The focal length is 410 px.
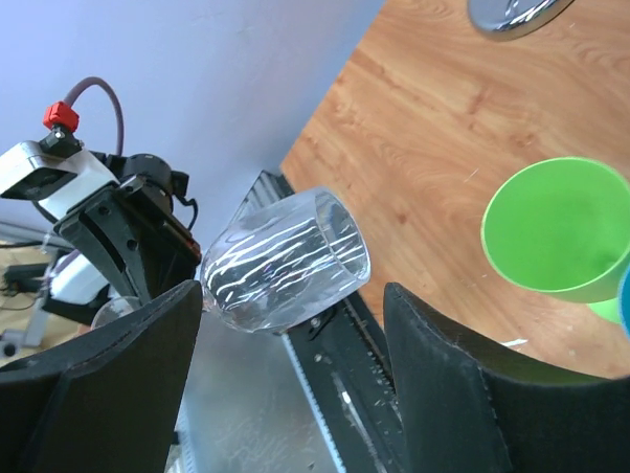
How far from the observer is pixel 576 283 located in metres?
0.29

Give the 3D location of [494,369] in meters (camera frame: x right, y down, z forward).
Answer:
(0.031, 0.023, 0.070)

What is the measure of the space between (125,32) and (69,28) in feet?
0.25

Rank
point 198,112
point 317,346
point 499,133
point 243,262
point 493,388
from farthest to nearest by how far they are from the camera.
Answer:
1. point 198,112
2. point 317,346
3. point 499,133
4. point 243,262
5. point 493,388

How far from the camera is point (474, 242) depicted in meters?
0.46

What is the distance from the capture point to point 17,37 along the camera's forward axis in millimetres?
586

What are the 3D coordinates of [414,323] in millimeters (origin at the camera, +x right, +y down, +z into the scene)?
(25, 22, 104)

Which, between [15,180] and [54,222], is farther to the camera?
[54,222]

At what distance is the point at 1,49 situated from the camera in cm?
58.7

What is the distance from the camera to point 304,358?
614 millimetres

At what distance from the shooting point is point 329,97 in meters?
0.77

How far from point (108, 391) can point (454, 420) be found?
0.07 metres

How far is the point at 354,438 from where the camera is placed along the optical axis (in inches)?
19.84

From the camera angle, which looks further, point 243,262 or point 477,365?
point 243,262

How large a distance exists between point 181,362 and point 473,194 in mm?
427

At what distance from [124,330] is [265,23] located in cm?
72.7

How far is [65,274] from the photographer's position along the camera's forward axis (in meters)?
0.54

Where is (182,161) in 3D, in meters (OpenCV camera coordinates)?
(-0.262, -0.148, 0.801)

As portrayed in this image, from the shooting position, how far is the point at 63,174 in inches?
11.56

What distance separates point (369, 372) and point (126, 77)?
60.5cm

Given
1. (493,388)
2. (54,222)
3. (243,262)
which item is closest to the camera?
(493,388)

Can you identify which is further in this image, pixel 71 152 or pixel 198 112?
pixel 198 112

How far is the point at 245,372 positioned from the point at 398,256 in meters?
0.37
